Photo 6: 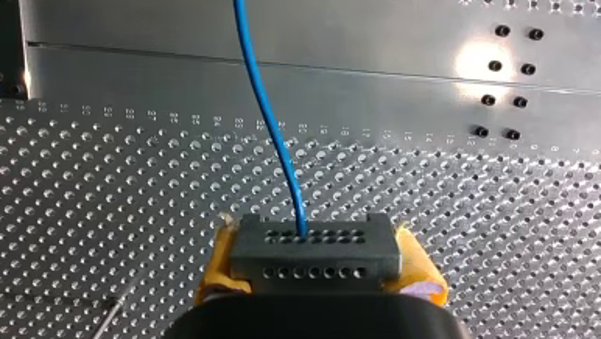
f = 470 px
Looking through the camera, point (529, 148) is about 0.444 m away.
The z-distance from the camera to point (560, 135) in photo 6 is 0.440 m.
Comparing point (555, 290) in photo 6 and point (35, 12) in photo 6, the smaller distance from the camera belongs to point (35, 12) in photo 6.
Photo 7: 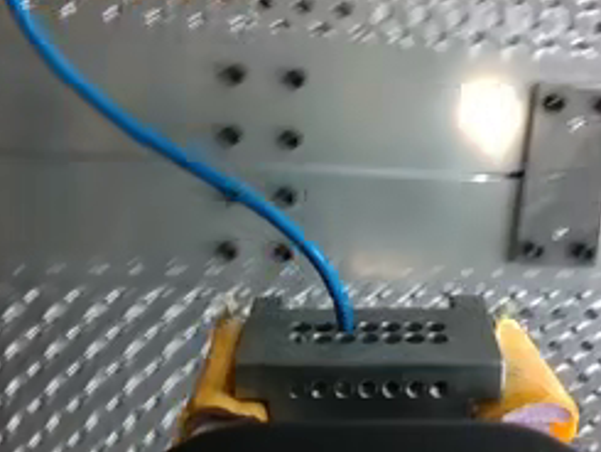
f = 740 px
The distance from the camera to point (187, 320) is 0.404 m.
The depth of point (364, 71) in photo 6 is 0.426 m.
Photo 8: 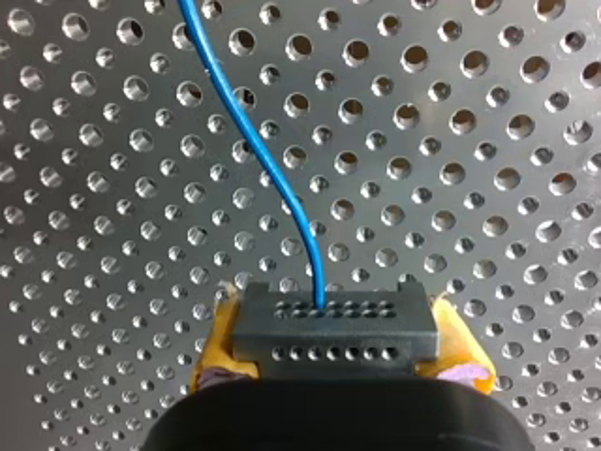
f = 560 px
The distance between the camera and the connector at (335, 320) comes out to 0.123 m.
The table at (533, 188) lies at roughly 0.211 m from the camera.
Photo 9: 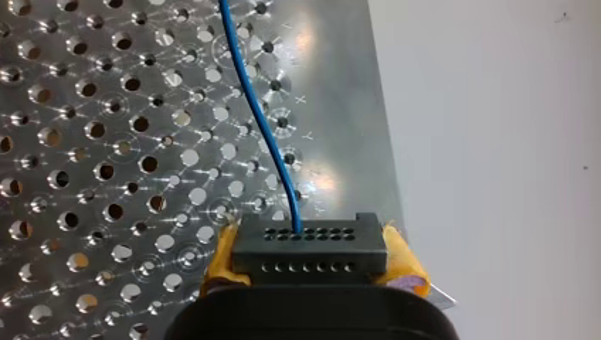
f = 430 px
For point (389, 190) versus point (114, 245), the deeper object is point (389, 190).
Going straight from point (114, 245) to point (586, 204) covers 0.298 m.
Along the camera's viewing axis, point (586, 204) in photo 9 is 0.292 m out.
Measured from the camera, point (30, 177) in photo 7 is 0.380 m away.
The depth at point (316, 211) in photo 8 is 0.228 m.
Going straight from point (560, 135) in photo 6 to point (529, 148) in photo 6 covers 0.031 m.
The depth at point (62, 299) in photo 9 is 0.201 m.
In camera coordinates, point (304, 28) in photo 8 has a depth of 0.196 m.
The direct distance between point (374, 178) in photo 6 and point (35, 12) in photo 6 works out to 0.336 m.
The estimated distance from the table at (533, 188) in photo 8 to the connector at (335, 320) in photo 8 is 0.124 m.
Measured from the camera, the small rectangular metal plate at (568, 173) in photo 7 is 0.398 m away.
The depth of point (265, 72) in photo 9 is 0.226 m.
